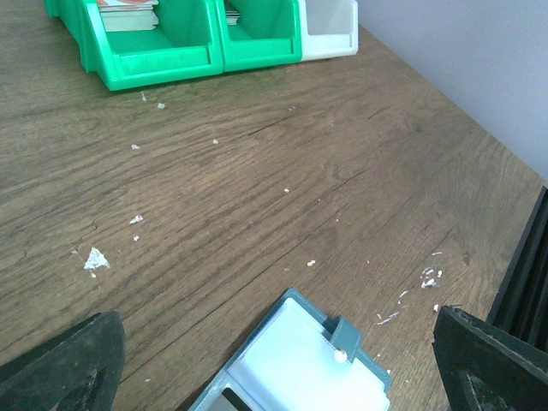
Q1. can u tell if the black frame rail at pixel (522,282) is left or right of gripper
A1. Right

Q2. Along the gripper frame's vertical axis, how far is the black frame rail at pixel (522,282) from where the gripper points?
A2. Down 16.7 cm

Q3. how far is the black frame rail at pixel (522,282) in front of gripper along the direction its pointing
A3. Roughly 23.9 cm

